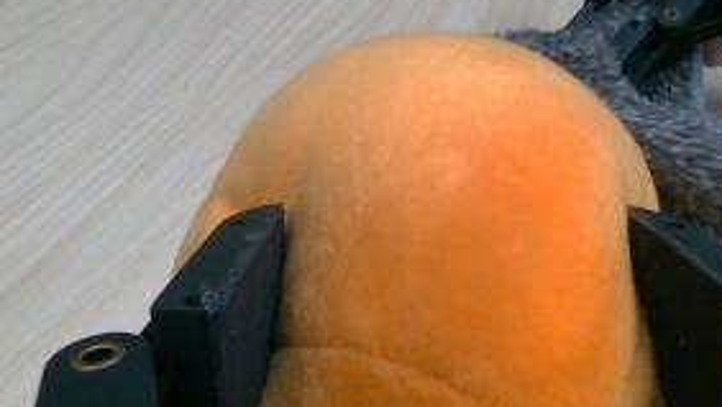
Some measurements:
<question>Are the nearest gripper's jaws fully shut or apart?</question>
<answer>The jaws are apart, with an object between them.</answer>
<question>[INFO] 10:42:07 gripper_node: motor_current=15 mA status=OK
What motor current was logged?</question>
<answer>15 mA</answer>
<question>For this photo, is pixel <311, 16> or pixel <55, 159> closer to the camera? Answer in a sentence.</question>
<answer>It looks like pixel <55, 159> is nearer.</answer>
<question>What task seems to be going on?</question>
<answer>Grasping a soft orange object</answer>
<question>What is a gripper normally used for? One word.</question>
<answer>Grasping</answer>
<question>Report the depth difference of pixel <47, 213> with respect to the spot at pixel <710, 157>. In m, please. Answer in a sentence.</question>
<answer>The gap is 0.070 meters.</answer>
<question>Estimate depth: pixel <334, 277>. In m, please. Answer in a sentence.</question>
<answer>That's 0.084 meters.</answer>
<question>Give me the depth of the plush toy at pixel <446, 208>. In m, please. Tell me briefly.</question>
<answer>Roughly 0.081 meters from the viewpoint.</answer>
